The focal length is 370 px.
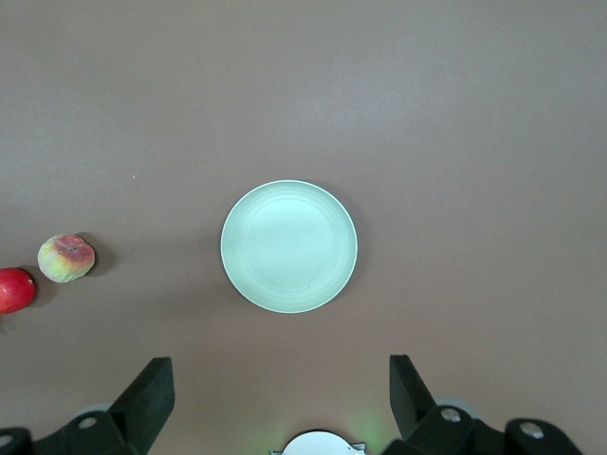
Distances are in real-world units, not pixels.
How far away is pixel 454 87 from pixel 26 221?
0.75 metres

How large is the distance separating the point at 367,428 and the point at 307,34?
2.309 feet

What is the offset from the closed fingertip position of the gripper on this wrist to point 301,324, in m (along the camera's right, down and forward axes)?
(0.002, 0.111, 0.491)

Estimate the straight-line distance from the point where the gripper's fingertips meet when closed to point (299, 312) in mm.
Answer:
466

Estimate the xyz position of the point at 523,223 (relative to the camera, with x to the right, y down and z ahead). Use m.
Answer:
(0.366, -0.010, 0.615)

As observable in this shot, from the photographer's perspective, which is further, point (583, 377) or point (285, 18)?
point (583, 377)

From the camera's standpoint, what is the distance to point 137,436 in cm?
11.7

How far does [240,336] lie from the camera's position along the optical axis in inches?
26.06

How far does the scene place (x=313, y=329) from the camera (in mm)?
657

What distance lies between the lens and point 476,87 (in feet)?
1.89

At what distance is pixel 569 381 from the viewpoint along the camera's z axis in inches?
26.30

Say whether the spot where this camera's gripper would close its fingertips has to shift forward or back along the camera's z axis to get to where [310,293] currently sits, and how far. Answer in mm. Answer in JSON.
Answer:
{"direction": "forward", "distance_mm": 464}

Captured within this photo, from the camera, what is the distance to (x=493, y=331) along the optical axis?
652mm

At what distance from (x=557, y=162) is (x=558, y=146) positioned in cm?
2.6

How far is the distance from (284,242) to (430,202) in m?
0.25

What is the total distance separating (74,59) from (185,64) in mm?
178

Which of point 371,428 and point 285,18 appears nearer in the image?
point 285,18

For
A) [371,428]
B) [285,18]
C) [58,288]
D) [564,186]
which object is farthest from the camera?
[371,428]

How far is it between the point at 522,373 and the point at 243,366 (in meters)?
0.51

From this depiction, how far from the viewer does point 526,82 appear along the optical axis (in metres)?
0.57

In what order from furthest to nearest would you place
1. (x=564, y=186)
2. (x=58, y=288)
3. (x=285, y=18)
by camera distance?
(x=58, y=288) → (x=564, y=186) → (x=285, y=18)

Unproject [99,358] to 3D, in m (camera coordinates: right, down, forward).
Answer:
(-0.383, 0.241, 0.675)

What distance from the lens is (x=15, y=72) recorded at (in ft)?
1.92

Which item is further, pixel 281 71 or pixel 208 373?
pixel 208 373

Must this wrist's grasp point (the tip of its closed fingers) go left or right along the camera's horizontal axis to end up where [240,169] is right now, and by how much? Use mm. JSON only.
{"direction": "left", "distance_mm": 97}

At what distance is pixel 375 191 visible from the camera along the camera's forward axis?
1.998 feet

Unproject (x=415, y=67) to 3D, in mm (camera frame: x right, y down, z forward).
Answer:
(172, -253, 572)
